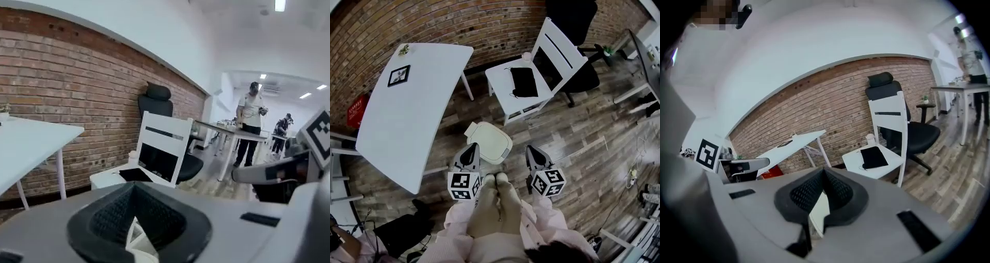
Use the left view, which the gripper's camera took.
Q: Next, the distance between the point at (204,132) and the point at (200,109). I need it in feet.
A: 2.0 ft.
Q: Does the point at (200,109) appear deeper in the image than the point at (232,147)? (Y/N)
A: Y.
Q: whether the point at (204,132) is farther from the viewer than the point at (182,82)
(Y/N)
A: Y.
